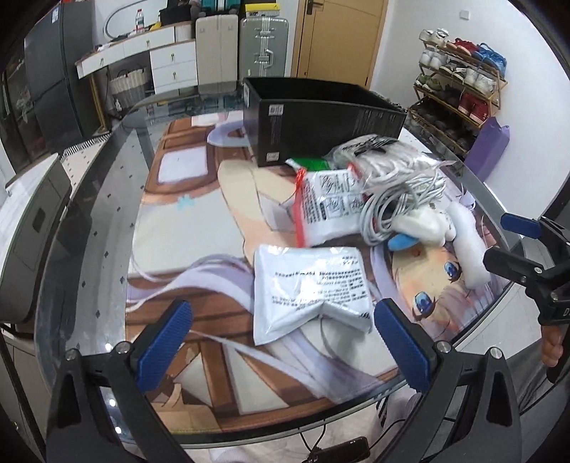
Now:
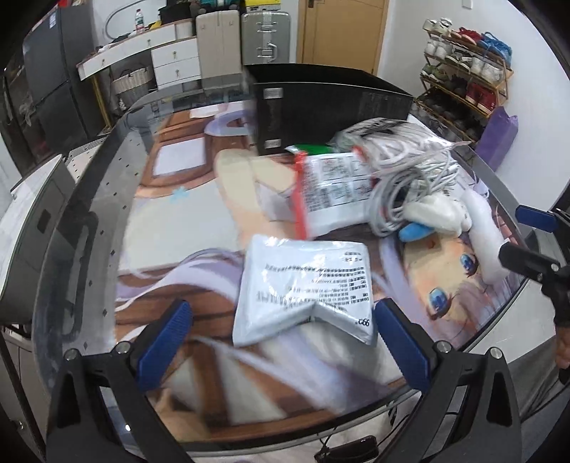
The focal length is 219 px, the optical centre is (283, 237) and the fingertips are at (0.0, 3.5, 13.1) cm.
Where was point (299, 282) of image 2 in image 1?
[305, 285]
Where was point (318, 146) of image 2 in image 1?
[315, 161]
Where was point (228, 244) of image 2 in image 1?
[233, 250]
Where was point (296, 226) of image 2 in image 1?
[296, 235]
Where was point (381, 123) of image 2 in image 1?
[374, 141]
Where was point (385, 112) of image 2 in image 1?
[379, 129]
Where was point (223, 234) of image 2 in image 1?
[228, 241]
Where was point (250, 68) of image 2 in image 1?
[252, 81]
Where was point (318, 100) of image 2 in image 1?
[317, 118]
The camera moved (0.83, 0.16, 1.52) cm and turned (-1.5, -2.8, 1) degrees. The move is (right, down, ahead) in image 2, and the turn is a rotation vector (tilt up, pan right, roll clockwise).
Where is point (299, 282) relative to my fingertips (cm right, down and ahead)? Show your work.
In image 1: (305, 285)
Lens distortion: too large to triangulate
Estimated depth ≈ 11.5 cm
Right of the camera = (x - centre x) * depth / focal length = (299 - 283) * 11.5 / 219 = 0.8 cm
Down from the camera = (y - centre y) * depth / focal length = (282 - 237) * 11.5 / 219 = 2.4 cm
Offset = (right, down, depth) - fingertips = (0.8, 2.4, 11.5) - (0.0, 3.5, 13.1) = (0.8, -1.1, -1.6) cm
Is that point where the fingertips would close? maybe
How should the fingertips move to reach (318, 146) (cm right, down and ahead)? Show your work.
In image 1: (315, 161)
Lens distortion: small
With the camera's turn undone = (315, 161) rotated by (1.5, 2.8, -1) degrees = (325, 153)
Shift in x = 325 - 318 = 7 px, too small to triangulate
Estimated depth ≈ 19.6 cm
Right of the camera ≈ 3.3 cm
Down from the camera ≈ -8.6 cm
Offset = (right, down, depth) - fingertips = (3.3, -8.6, 19.6) - (0.0, 3.5, 13.1) = (3.3, -12.1, 6.5) cm
Is that point where the fingertips would close? no
